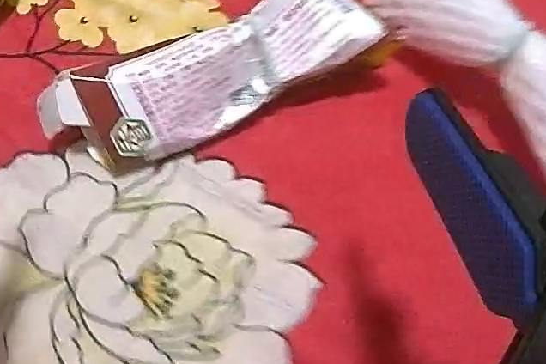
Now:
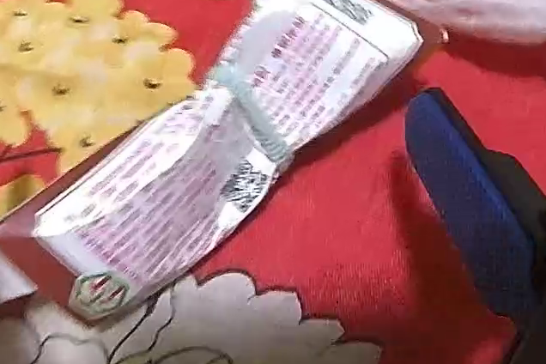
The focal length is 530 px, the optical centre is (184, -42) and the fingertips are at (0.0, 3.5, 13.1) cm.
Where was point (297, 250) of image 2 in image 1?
[271, 155]
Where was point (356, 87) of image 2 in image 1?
[332, 50]
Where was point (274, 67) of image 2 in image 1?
[283, 26]
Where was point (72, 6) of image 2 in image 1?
out of view
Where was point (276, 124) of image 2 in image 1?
[276, 62]
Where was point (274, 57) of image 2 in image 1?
[284, 19]
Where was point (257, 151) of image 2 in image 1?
[260, 78]
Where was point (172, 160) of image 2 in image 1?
[206, 56]
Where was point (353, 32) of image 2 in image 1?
[338, 16]
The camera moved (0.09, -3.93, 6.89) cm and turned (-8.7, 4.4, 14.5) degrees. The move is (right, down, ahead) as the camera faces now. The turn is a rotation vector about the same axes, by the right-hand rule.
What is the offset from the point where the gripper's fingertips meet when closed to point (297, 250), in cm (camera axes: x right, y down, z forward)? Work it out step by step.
In image 1: (271, 155)
Lens distortion: too large to triangulate
Depth by eye ~ 11.7 cm
Right of the camera ~ 2.9 cm
Down from the camera ~ 7.4 cm
Offset = (right, down, depth) - fingertips = (2.9, 7.4, 11.7) - (0.0, 3.5, 13.1) = (2.9, 3.9, -1.4) cm
Is that point where the fingertips would close? no
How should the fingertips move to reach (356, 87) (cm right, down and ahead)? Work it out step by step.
In image 1: (332, 50)
Lens distortion: significant, but it mostly cancels in the depth
Corrected for the turn = (332, 50) rotated by (8.7, -4.4, -14.5) degrees = (296, -65)
Disparity in y = -65 - 87 = -152 px
Pixels from centre = -65 - (-42) = -23 px
Depth = (focal length * move down - pixels from centre * move ahead) / disparity = (530 * (-3.93) - (-23) * 6.89) / (-152) = (-2082.9 - (-158.47)) / (-152) = -1924.43 / (-152) = 12.7 cm
Right of the camera ~ 4.3 cm
Down from the camera ~ 3.3 cm
Offset = (right, down, depth) - fingertips = (4.3, 3.3, 12.7) - (0.0, 3.5, 13.1) = (4.3, -0.2, -0.4) cm
Is that point where the fingertips would close? maybe
